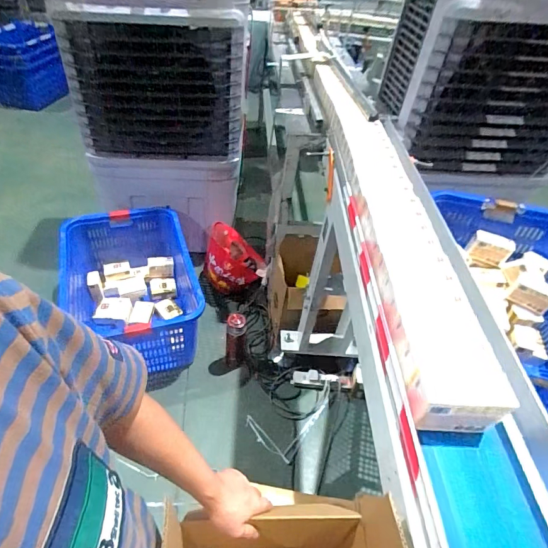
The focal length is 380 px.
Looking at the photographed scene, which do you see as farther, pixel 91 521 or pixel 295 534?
pixel 295 534

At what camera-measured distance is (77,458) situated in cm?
26.1

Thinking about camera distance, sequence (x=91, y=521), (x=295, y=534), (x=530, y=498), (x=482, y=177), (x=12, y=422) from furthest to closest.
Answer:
(x=482, y=177), (x=295, y=534), (x=530, y=498), (x=91, y=521), (x=12, y=422)

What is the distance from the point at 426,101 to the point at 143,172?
43.56 inches

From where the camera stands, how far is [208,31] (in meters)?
1.273

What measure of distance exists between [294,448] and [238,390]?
306 mm

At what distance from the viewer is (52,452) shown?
0.781 feet

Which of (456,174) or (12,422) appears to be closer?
(12,422)

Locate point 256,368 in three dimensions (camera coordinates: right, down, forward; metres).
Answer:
(-0.078, 0.401, 1.580)

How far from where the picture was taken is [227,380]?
153.7 centimetres

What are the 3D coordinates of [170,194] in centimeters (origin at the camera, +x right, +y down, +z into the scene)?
(-48.0, -36.0, 172.6)

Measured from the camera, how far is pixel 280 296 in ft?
5.466

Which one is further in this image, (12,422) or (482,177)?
(482,177)

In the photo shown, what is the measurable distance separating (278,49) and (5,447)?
2335 millimetres

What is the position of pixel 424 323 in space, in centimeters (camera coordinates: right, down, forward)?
(24.1, 8.3, 64.3)

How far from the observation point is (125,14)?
3.779 ft

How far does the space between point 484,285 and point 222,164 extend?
1.093m

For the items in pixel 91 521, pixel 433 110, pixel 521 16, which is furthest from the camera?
pixel 433 110

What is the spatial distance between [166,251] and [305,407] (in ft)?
3.052

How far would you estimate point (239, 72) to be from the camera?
1390 mm

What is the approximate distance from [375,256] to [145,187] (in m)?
1.264

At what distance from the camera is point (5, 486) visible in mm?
196

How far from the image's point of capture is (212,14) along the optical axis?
122.5 centimetres
